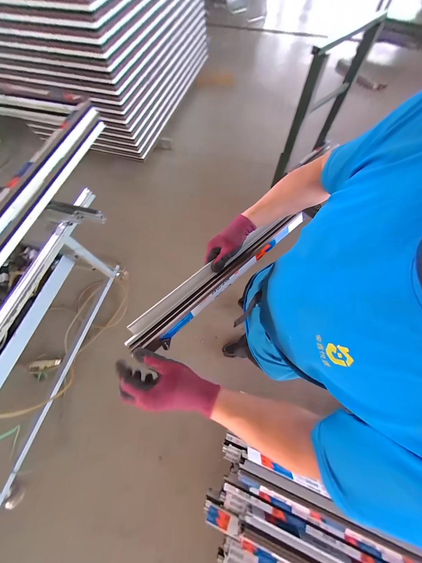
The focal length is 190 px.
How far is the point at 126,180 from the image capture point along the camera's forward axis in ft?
4.483

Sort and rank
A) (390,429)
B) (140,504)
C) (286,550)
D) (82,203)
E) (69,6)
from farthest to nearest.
(69,6) > (82,203) > (140,504) > (286,550) > (390,429)

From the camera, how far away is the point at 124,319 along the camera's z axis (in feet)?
5.015

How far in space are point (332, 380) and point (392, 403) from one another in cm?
7.7

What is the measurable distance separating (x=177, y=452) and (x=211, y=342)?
0.647 meters

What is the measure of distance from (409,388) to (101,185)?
166.3 cm

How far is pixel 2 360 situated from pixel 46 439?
2.754 feet

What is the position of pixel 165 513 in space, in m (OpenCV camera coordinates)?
(-0.211, 1.073, 0.878)

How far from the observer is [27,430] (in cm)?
115.7

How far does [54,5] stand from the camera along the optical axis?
1322mm

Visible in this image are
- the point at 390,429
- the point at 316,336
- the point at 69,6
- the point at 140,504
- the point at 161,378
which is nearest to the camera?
the point at 390,429

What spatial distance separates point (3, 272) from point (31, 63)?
193.2cm

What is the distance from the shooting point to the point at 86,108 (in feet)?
3.384

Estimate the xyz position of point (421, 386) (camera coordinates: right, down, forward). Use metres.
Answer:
(0.182, 0.090, 0.164)

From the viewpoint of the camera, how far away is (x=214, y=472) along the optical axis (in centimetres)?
106.8

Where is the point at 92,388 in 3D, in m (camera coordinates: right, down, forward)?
(-0.759, 0.682, 1.216)

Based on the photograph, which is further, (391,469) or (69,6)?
(69,6)

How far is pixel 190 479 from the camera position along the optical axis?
101.2 cm

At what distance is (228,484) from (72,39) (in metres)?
2.951

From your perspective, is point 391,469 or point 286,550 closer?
point 391,469

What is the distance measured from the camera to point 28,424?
3.806 feet

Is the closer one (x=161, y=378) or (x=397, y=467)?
(x=397, y=467)

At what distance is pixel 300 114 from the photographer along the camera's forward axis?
128.9 centimetres
